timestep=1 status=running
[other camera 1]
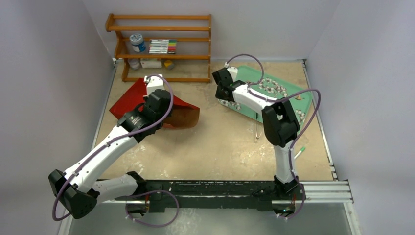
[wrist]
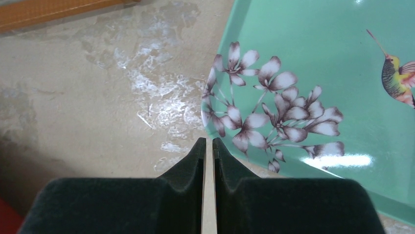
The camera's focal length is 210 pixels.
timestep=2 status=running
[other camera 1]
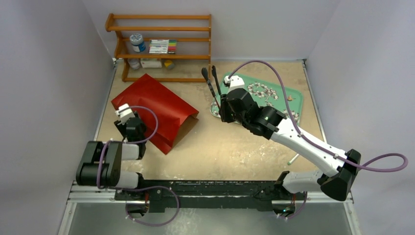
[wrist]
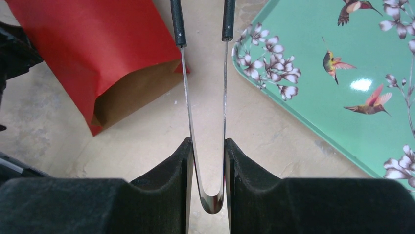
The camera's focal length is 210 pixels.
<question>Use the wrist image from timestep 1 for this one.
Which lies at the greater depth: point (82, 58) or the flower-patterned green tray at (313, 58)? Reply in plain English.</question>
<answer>Point (82, 58).</answer>
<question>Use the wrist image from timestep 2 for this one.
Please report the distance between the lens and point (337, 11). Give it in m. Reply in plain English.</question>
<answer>Approximately 0.350 m.</answer>
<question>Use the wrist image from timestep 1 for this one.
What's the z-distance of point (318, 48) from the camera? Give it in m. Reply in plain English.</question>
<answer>Depth: 0.179 m.</answer>
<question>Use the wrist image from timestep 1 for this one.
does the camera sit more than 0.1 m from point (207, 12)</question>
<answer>yep</answer>
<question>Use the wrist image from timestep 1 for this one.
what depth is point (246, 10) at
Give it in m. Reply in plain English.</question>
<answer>0.183 m or so.</answer>
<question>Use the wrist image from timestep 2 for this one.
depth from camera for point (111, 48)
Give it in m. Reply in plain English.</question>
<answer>Somewhere near 0.286 m.</answer>
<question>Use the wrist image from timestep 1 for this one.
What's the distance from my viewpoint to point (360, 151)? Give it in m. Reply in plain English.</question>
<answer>Roughly 0.187 m from the viewpoint.</answer>
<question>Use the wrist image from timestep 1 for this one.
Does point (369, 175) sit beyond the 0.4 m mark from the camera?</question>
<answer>nope</answer>
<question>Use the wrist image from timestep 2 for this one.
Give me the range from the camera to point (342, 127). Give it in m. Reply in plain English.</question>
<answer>That's 0.341 m.</answer>
